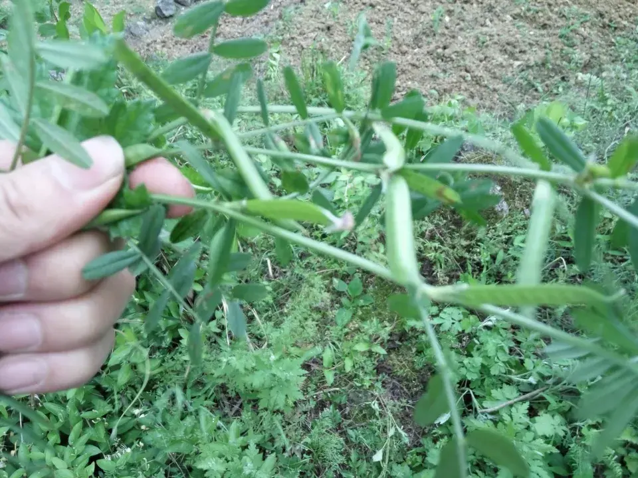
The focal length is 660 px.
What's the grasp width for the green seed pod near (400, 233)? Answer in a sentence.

The green seed pod near (400, 233) has a width of 0.7 cm.

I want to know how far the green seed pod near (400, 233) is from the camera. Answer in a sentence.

Seen from the camera, the green seed pod near (400, 233) lies at a depth of 15.7 cm.

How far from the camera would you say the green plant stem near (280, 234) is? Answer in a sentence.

The distance between the lens and the green plant stem near (280, 234) is 17.1 cm.

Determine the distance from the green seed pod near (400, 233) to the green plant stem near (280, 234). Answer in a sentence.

The green seed pod near (400, 233) and the green plant stem near (280, 234) sit about 3.2 cm from each other.

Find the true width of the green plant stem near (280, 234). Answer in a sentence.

For the green plant stem near (280, 234), the width is 0.2 cm.

